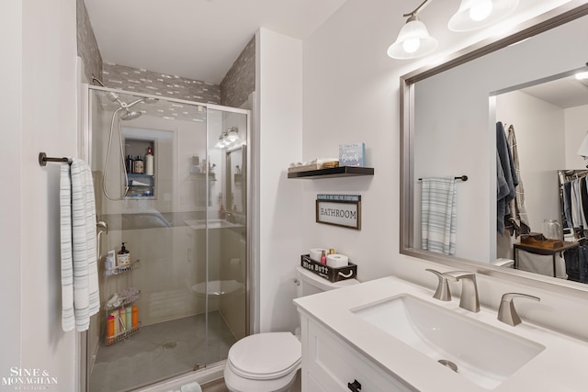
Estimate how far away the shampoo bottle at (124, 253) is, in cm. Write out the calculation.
Endpoints: (123, 242), (124, 267)
Actual size ≈ 17.9 cm
Size in pixels = √((124 − 123)² + (267 − 242)²) = 25 px
Focal length ≈ 260 px
Depth = focal length × actual size / size in pixels = 260 × 17.9 / 25 = 186.2 cm
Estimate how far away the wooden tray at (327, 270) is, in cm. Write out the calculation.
Endpoints: (300, 264), (356, 275)
Actual size ≈ 33.1 cm
Size in pixels = √((356 − 300)² + (275 − 264)²) = 57 px
Depth = focal length × actual size / size in pixels = 260 × 33.1 / 57 = 151.0 cm
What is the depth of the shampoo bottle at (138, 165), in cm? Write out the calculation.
Endpoints: (138, 155), (138, 174)
Actual size ≈ 13.2 cm
Size in pixels = 174 − 155 = 19 px
Depth = focal length × actual size / size in pixels = 260 × 13.2 / 19 = 180.6 cm
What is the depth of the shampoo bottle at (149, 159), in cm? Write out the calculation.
Endpoints: (149, 146), (149, 175)
Actual size ≈ 20.7 cm
Size in pixels = 175 − 146 = 29 px
Depth = focal length × actual size / size in pixels = 260 × 20.7 / 29 = 185.6 cm
